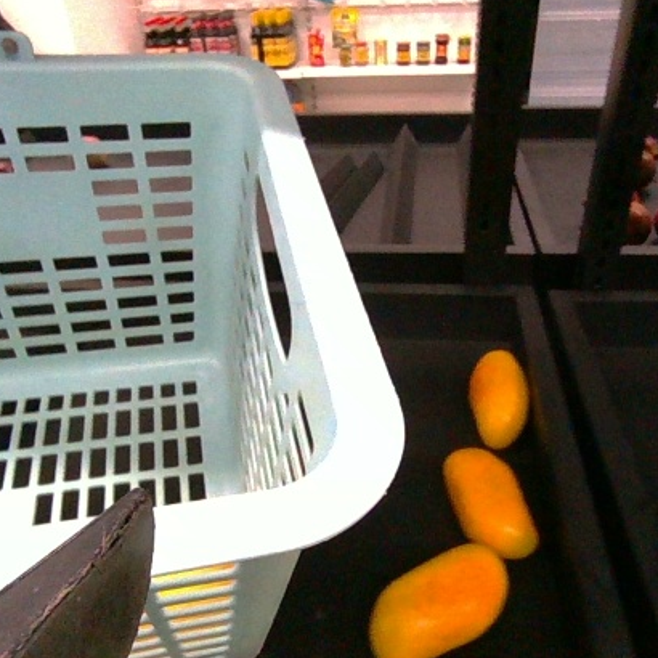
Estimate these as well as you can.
In which direction, left or right, would the mango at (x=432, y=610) travel across the frame if it were taken away from the middle? -> right
Measuring the mango's sideways offset from the gripper along the camera's left-to-right axis, is it negative or positive? -> positive
